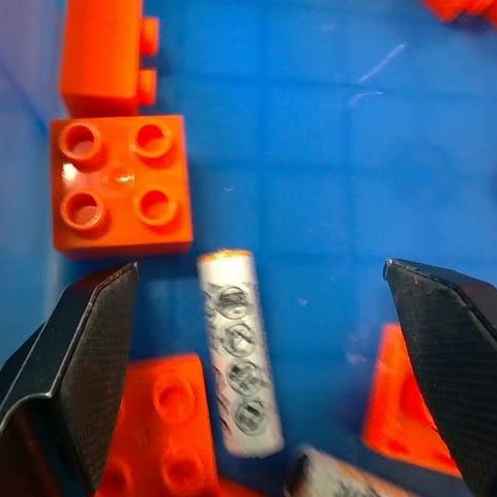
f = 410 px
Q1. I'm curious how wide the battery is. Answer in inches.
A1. approximately 0.5 inches

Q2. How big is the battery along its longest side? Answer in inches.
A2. approximately 2.0 inches

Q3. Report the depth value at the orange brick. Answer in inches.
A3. approximately 3.7 inches

